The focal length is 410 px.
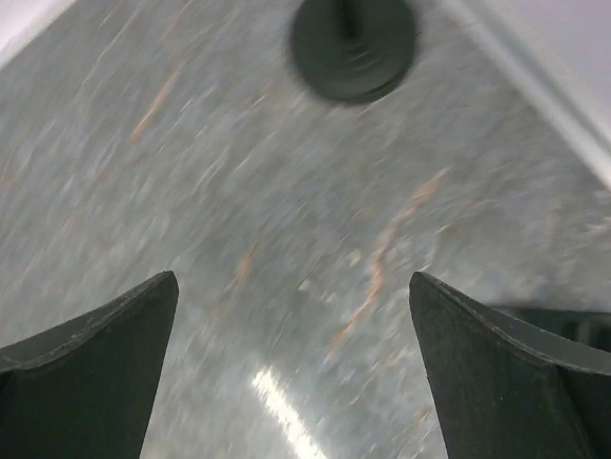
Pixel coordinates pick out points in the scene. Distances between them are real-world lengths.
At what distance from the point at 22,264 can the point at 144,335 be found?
14.57 inches

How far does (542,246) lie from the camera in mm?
310

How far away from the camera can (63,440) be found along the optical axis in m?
0.077

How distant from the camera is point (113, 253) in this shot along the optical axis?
0.382m

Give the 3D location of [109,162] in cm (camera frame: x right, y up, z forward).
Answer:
(-18.9, 6.4, 39.1)

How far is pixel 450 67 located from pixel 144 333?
31.6 cm

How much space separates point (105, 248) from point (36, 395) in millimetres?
346

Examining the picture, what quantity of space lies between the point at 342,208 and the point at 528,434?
27.3 centimetres

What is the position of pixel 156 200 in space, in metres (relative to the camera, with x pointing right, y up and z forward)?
(-0.138, 0.027, 0.378)

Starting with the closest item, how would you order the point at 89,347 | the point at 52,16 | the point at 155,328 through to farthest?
the point at 89,347
the point at 155,328
the point at 52,16

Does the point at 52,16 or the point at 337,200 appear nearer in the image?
the point at 337,200

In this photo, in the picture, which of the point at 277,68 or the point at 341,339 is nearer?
the point at 341,339

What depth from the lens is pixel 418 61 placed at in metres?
0.339

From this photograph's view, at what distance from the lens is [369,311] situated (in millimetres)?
331

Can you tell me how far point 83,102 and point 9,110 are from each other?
0.091m

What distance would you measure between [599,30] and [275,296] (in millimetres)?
308

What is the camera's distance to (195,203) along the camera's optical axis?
0.369 m

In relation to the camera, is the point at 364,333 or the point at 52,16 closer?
the point at 364,333

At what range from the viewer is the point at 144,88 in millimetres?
390

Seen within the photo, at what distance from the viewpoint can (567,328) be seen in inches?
11.22

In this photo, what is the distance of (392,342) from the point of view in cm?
32.6

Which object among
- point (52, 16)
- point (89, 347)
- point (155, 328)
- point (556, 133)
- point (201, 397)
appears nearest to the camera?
point (89, 347)

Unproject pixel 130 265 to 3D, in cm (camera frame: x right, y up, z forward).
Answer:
(-16.2, -3.4, 37.7)
